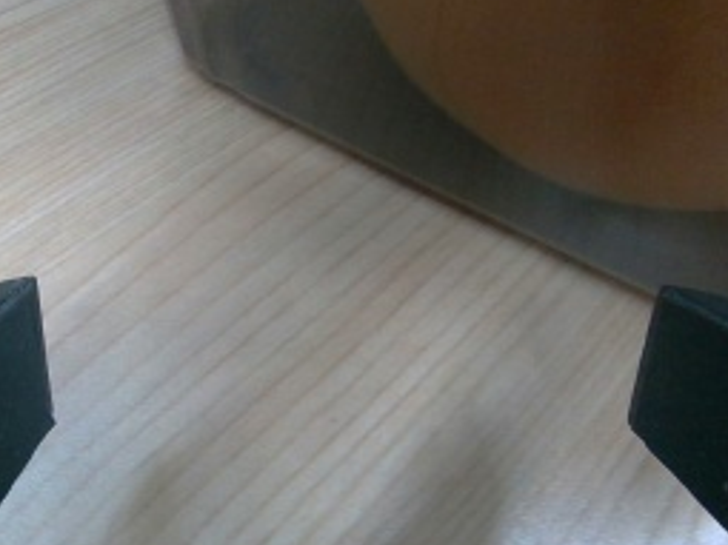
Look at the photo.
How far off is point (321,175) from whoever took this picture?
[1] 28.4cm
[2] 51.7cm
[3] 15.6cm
3
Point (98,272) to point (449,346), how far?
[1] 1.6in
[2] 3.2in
2
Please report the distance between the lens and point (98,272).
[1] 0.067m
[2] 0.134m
2
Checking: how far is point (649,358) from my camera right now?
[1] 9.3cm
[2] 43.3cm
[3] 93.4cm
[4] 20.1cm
1
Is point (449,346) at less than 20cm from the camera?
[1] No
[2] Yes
2
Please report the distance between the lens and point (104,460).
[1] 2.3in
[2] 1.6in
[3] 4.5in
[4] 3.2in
3
